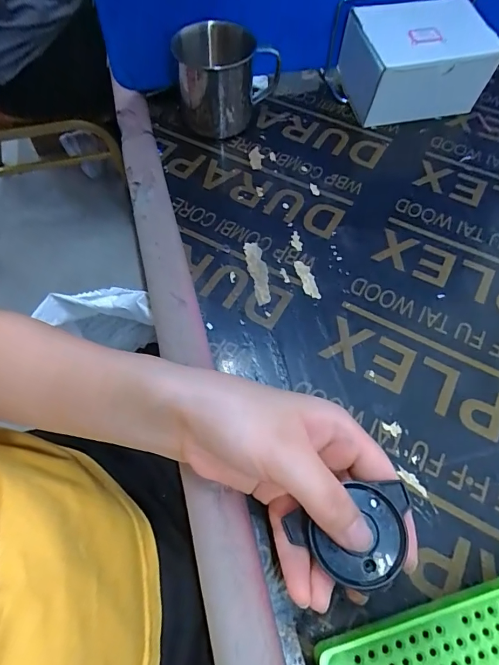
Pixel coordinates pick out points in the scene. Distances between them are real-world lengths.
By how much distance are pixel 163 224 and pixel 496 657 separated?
334 millimetres

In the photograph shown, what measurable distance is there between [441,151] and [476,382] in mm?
237

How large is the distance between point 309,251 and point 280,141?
5.46 inches

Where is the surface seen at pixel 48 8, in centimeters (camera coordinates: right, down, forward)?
(-37.1, -59.9, 74.2)

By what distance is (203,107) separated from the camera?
0.400 metres

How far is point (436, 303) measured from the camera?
1.013 ft

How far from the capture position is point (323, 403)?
21.1 cm

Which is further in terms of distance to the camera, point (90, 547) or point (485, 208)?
point (485, 208)

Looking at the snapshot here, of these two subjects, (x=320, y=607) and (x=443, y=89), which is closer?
(x=320, y=607)

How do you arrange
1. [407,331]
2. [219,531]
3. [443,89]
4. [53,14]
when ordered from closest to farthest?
[219,531], [407,331], [443,89], [53,14]

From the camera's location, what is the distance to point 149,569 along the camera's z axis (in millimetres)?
327

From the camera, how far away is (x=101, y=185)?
1360mm

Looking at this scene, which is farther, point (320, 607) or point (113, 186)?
point (113, 186)

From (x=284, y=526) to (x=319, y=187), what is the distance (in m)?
0.280

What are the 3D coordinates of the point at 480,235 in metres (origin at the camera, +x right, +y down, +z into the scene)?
(0.188, -0.080, 0.340)

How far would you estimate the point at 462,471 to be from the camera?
0.252m

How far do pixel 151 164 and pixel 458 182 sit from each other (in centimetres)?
27.4

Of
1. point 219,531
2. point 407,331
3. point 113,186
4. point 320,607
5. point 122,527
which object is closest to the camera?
point 320,607

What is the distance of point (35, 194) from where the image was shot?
1336mm

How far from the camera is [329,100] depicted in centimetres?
43.5

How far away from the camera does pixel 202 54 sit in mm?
367

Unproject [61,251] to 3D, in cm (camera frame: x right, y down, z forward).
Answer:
(-59.1, -25.4, 127.9)

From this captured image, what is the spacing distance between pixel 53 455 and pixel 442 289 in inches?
13.72
